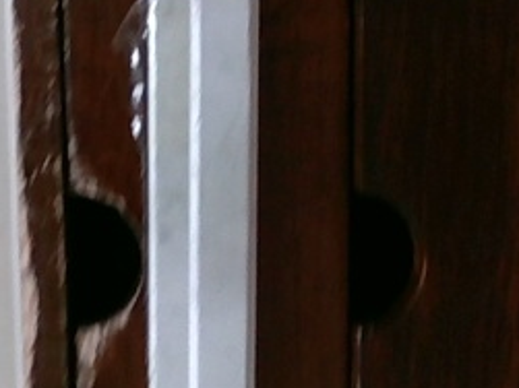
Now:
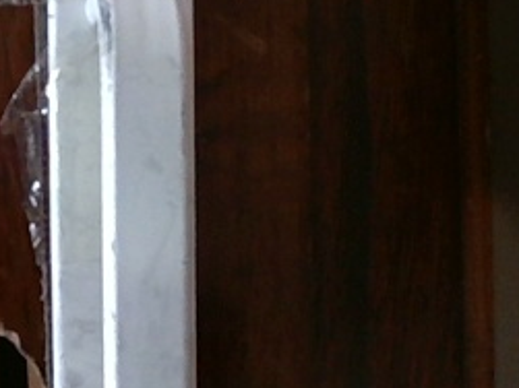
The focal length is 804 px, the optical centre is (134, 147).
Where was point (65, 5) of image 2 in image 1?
moved
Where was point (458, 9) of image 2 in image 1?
out of view
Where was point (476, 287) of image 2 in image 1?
out of view
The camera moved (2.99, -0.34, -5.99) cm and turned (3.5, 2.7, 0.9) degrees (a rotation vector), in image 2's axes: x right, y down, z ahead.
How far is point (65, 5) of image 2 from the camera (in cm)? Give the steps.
Match in image 1: it moved, so can't triangulate
Depth by eye ≈ 14.6 cm
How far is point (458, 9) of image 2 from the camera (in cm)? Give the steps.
Match in image 1: out of view, so can't triangulate
Depth by eye ≈ 29.9 cm
